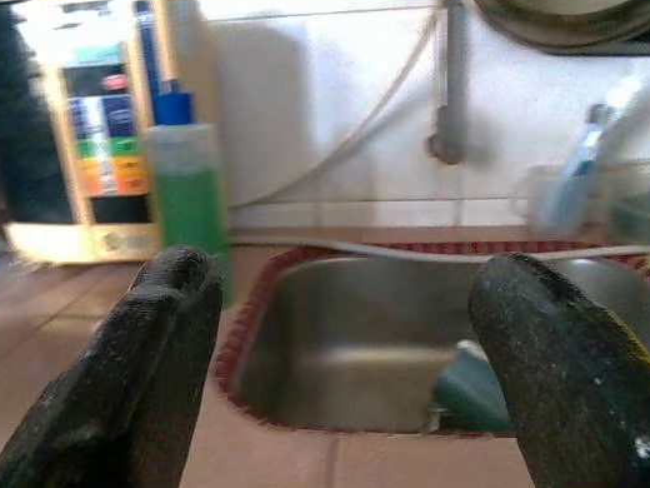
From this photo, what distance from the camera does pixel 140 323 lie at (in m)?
0.071

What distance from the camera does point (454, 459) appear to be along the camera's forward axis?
28.9 cm

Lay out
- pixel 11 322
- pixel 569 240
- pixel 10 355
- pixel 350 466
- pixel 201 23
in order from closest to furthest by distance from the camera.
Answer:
pixel 350 466 < pixel 10 355 < pixel 11 322 < pixel 201 23 < pixel 569 240

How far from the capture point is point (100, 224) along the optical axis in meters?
0.524

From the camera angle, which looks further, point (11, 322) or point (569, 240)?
point (569, 240)

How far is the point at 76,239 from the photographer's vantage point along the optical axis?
534 mm

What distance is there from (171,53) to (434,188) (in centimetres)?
36.8

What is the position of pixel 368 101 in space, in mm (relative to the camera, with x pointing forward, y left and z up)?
(635, -54, 180)

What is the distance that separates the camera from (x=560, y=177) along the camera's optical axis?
23.19 inches

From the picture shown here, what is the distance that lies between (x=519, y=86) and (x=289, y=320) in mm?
397

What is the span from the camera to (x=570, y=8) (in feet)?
1.715

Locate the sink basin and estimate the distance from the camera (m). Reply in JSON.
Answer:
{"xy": [358, 329], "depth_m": 0.640}

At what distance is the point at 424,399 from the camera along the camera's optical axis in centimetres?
59.3

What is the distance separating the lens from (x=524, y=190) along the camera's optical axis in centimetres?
64.0

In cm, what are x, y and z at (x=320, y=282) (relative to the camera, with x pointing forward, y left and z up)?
(61.0, 0.6, -4.5)

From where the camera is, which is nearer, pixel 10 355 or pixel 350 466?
pixel 350 466

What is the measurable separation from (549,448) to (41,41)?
0.544 meters

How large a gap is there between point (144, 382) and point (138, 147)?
47.2 cm
